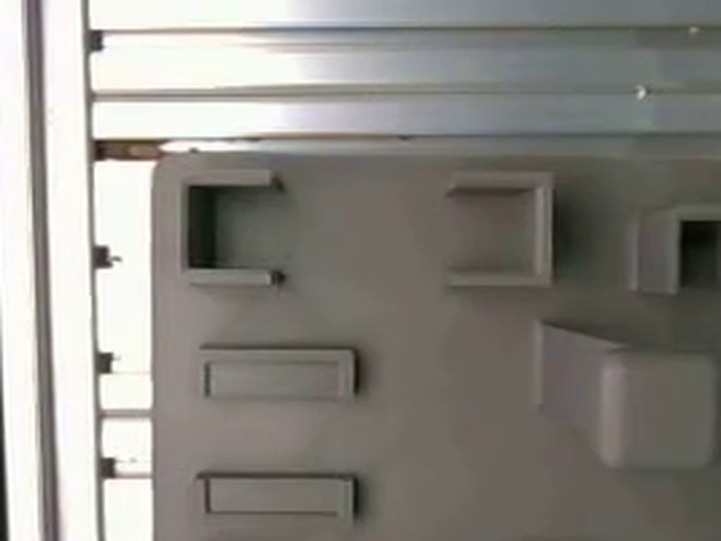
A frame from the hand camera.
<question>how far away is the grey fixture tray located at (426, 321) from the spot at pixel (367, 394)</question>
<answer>3.5 cm</answer>
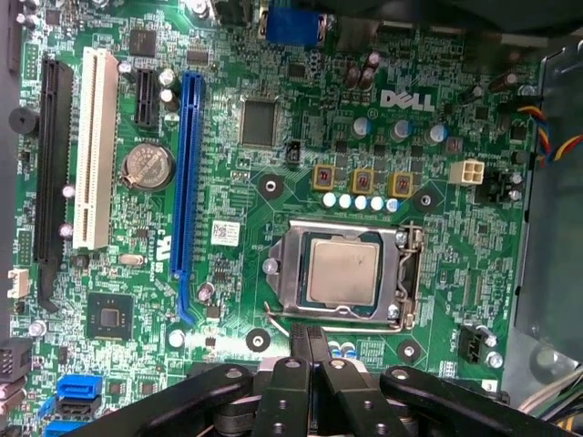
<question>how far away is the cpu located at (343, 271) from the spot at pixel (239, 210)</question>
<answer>5.7 cm</answer>
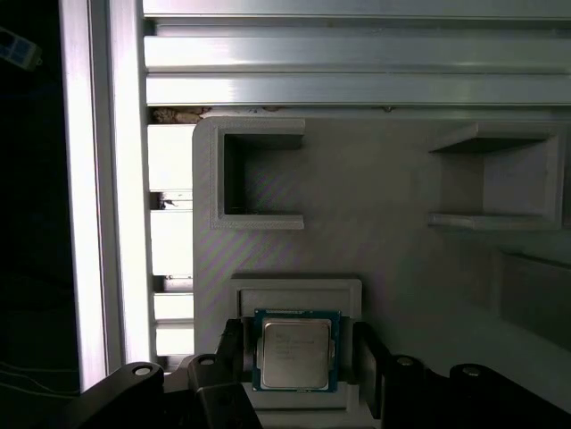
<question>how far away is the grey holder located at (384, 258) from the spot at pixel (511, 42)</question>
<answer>12.1 cm</answer>
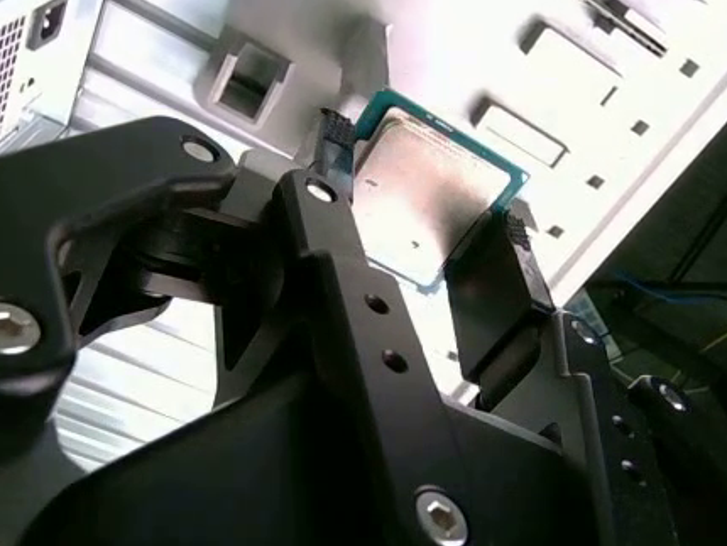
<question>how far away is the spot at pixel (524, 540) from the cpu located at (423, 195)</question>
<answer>8.8 cm</answer>
